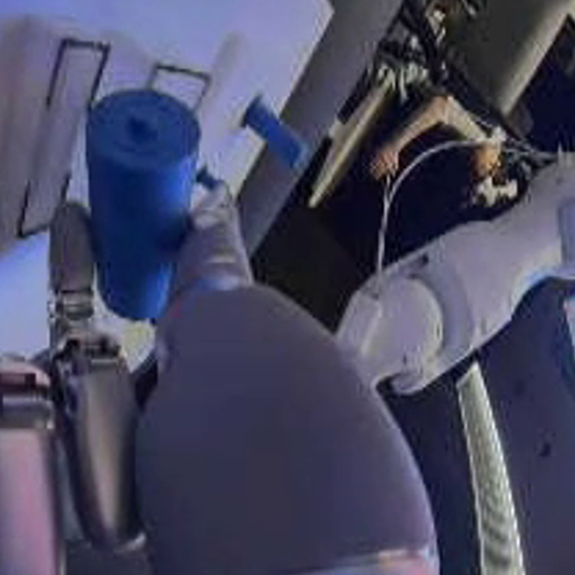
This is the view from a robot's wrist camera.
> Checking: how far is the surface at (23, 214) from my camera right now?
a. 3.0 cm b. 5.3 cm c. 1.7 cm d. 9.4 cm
d. 9.4 cm
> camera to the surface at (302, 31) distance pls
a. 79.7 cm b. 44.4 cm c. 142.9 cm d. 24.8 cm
d. 24.8 cm
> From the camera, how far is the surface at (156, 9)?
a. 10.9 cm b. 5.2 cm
a. 10.9 cm
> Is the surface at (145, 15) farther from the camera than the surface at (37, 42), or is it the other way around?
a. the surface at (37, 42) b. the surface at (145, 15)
b. the surface at (145, 15)
